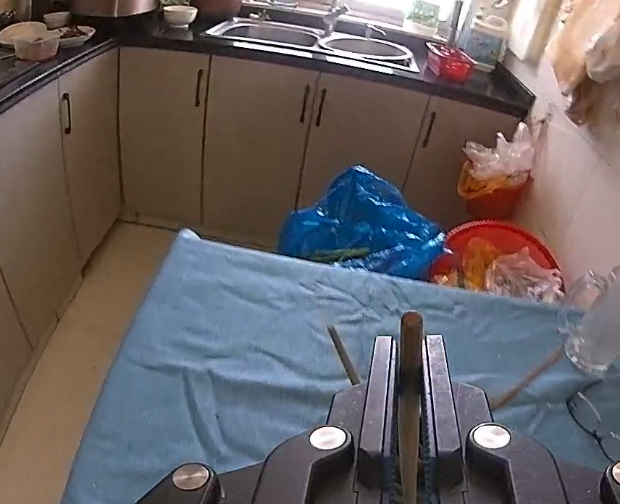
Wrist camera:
Of the spot at pixel (270,212) and the spot at pixel (452,394), the camera is farther from the spot at pixel (270,212).
The z-distance from the camera to the spot at pixel (405,239) is 82.4 centimeters.
The depth of the spot at pixel (521,235) is 99.0 centimeters.
The scene depth at the spot at pixel (99,487) is 34.9 centimeters.
When the spot at pixel (122,162) and the spot at pixel (353,179) are compared by camera distance, the farther is the spot at pixel (122,162).
